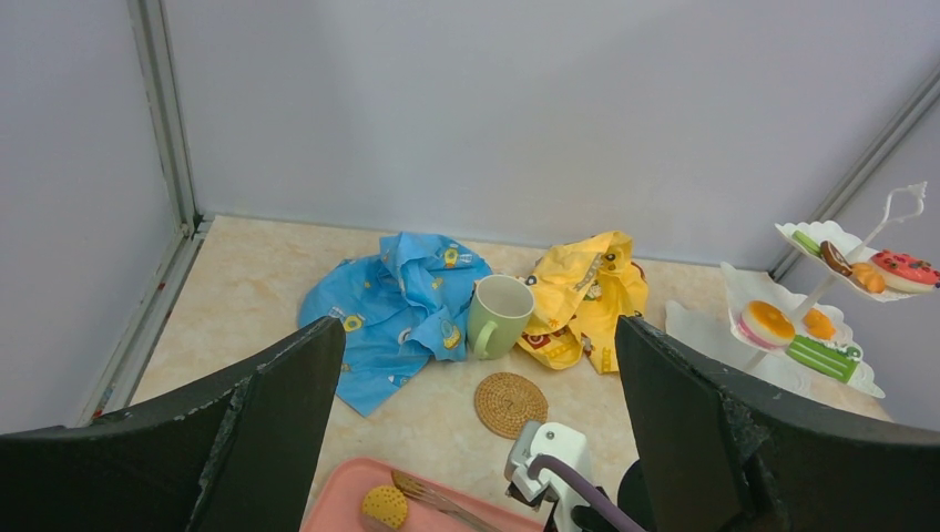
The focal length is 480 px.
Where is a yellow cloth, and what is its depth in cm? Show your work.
Pixel: (585, 282)
Edges: (578, 360), (593, 237)
Span in the image = sqrt((593 - 578)^2 + (360 - 237)^2) = 124 px
Physical span ≈ 19.6 cm
Distance = focal length * physical span / span in the image = 480 * 19.6 / 124 = 75.9 cm
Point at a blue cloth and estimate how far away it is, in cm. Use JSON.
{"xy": [382, 315], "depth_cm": 67.4}
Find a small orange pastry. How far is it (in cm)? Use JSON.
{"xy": [866, 276], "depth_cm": 55.8}
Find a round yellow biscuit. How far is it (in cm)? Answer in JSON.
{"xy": [382, 503], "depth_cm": 48.9}
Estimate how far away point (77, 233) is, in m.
0.507
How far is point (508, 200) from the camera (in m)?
0.863
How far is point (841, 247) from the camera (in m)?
0.595
